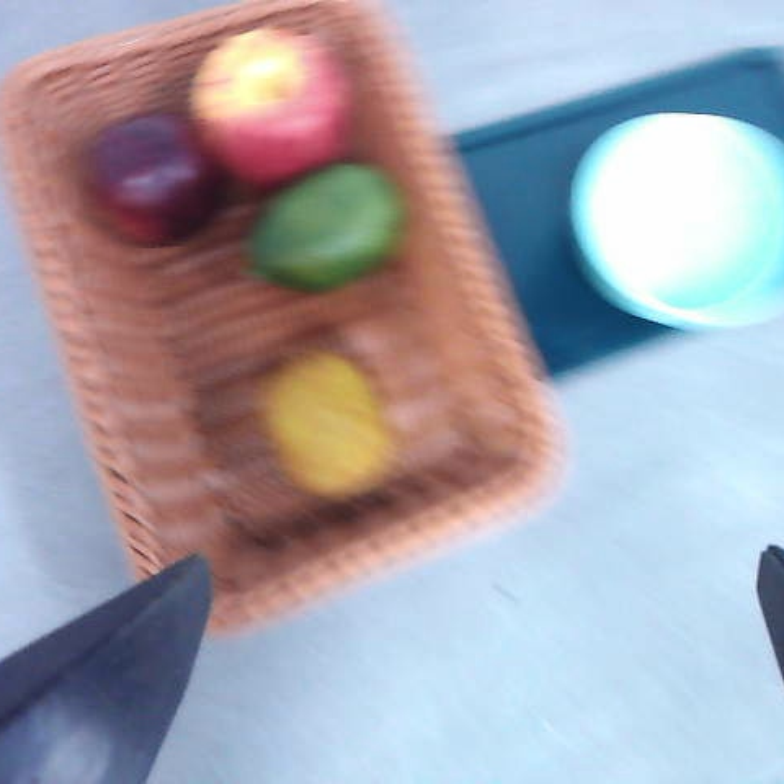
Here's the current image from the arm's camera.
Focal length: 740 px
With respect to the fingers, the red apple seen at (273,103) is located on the left.
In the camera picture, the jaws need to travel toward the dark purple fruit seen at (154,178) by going up.
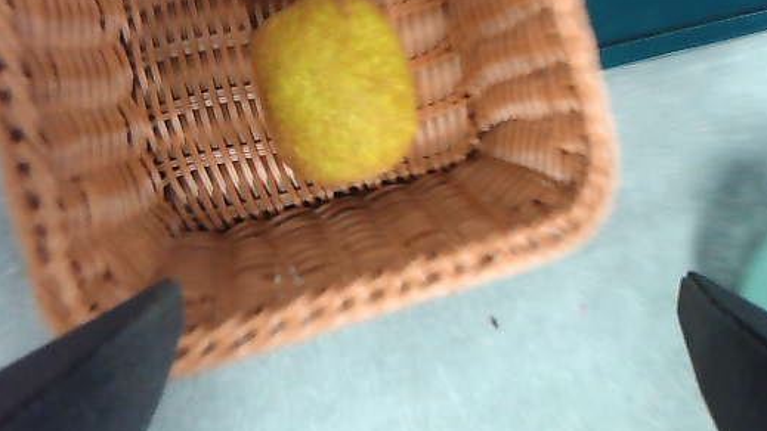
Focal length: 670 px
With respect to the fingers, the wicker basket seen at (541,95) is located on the right.
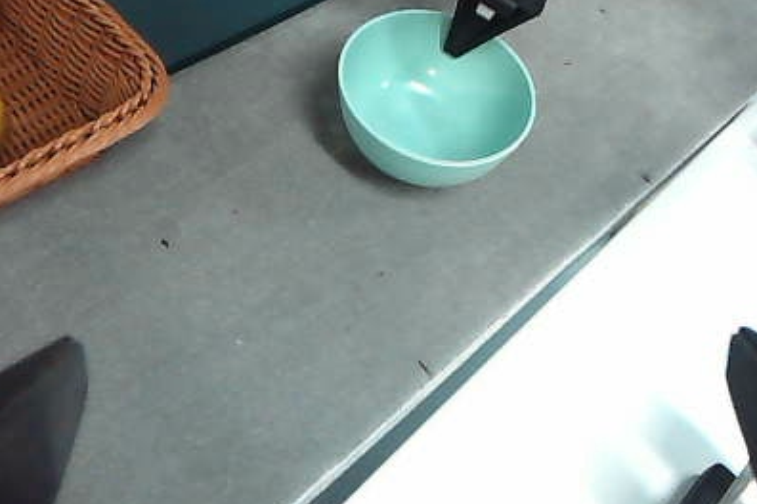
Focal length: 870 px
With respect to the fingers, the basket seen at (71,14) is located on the left.
